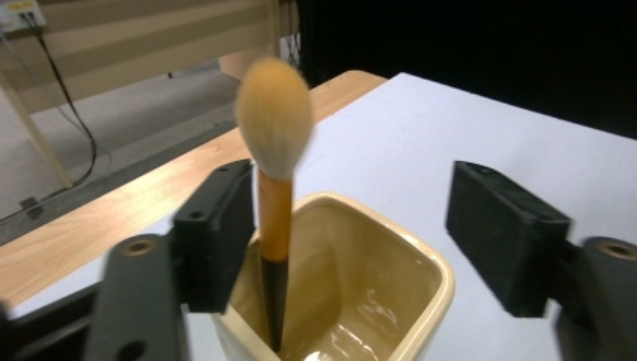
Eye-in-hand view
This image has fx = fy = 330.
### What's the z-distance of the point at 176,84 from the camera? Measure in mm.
2102 millimeters

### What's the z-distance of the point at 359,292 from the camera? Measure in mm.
200 millimeters

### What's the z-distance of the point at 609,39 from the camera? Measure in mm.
708 millimeters

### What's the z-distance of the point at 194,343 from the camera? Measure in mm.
221 millimeters

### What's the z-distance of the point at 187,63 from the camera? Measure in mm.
1511 millimeters

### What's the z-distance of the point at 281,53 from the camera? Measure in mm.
1934 millimeters

